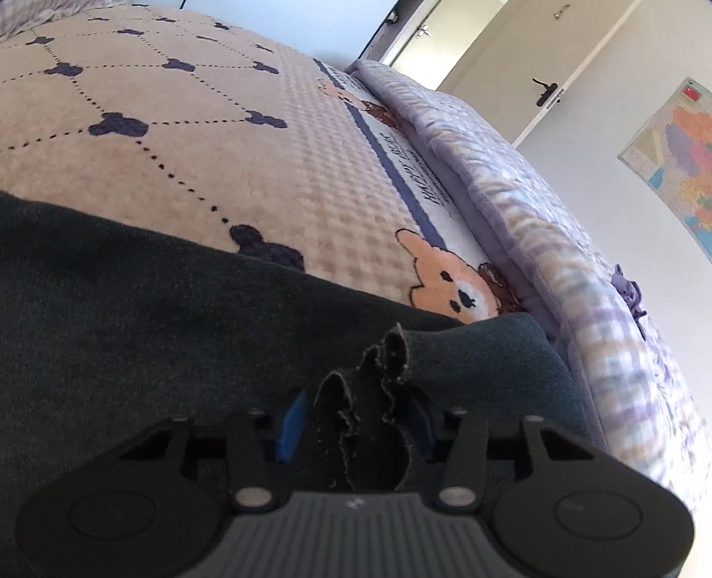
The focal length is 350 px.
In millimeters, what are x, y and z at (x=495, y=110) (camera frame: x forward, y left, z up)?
(1807, -843, 1102)

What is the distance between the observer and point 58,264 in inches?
4.55

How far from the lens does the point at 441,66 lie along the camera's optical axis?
113.81 inches

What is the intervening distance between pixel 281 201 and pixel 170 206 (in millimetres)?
98

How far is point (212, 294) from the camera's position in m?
0.156

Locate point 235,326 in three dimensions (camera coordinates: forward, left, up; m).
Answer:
(0.160, 0.058, -0.018)

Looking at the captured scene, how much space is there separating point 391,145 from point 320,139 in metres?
0.202

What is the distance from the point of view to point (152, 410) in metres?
0.116

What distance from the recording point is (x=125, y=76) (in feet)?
1.045

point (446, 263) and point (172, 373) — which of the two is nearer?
point (172, 373)

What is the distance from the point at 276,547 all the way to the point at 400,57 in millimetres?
3829

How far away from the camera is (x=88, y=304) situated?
120 mm

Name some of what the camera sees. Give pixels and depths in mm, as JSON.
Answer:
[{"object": "beige fleece blanket", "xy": [182, 172], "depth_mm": 245}]

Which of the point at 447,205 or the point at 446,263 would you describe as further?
the point at 447,205

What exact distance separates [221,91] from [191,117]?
13.1 centimetres

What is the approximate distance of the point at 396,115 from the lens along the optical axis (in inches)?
29.85

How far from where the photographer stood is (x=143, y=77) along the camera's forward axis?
0.338m

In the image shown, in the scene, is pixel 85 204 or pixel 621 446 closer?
pixel 85 204
